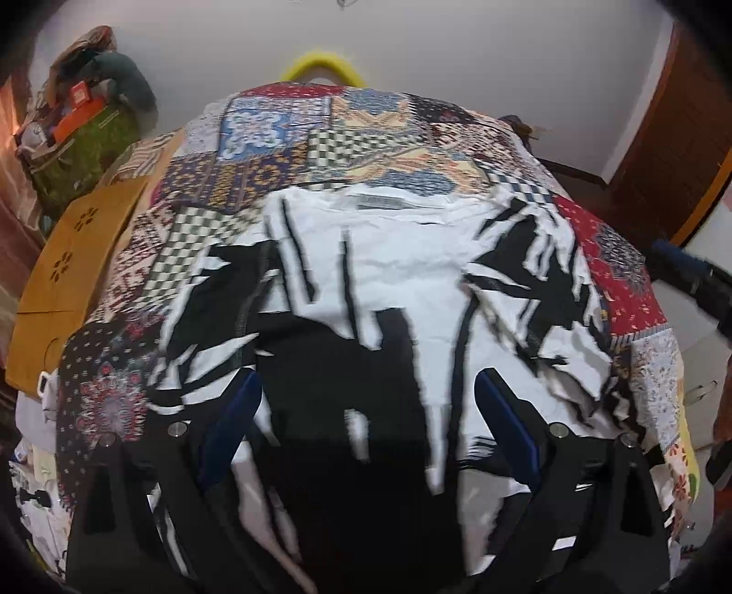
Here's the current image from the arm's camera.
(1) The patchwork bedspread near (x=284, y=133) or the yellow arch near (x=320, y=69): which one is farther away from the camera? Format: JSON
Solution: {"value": "yellow arch"}
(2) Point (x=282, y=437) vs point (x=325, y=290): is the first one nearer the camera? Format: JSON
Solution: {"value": true}
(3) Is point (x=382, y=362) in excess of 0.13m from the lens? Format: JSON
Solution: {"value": true}
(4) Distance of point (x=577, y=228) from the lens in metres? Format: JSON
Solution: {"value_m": 0.272}
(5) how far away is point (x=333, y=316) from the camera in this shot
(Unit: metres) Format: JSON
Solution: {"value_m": 0.200}
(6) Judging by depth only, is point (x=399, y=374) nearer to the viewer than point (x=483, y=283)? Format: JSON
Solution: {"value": true}
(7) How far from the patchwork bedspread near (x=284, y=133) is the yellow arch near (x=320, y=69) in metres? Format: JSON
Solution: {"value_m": 0.901}
